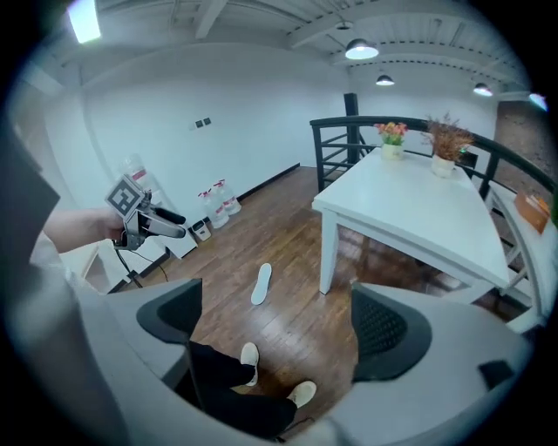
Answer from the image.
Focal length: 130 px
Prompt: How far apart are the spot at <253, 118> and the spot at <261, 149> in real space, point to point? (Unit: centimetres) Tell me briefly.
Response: 57.7 cm or so.

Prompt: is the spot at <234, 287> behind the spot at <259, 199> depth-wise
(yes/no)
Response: No

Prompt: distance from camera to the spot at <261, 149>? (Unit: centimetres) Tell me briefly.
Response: The spot at <261, 149> sits about 231.7 cm away.

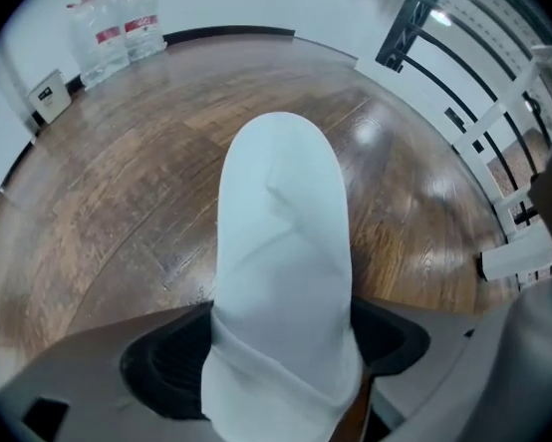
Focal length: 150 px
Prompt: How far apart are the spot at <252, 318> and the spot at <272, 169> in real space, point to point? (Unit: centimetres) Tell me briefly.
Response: 11.9 cm or so.

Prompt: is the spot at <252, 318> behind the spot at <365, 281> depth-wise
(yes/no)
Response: No

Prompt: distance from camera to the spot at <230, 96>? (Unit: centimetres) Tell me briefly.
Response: The spot at <230, 96> sits about 22.4 cm away.

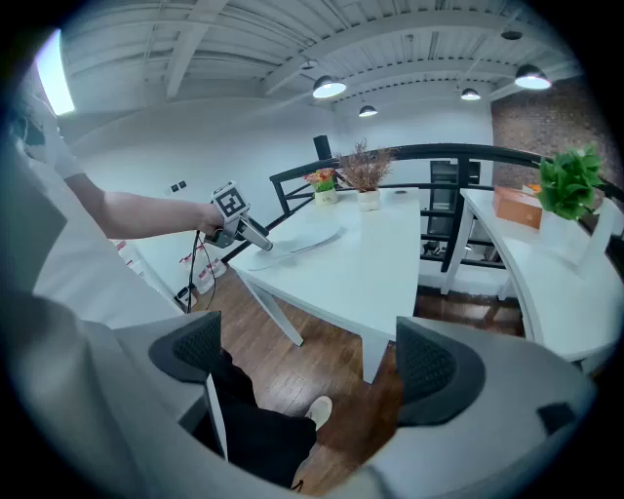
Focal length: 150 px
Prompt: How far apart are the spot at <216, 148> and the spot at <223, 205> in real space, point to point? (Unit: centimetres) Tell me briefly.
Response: 263.3 cm or so.

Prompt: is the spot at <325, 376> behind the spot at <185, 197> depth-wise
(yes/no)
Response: No

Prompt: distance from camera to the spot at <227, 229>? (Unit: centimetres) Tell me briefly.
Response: The spot at <227, 229> sits about 32.5 cm away.

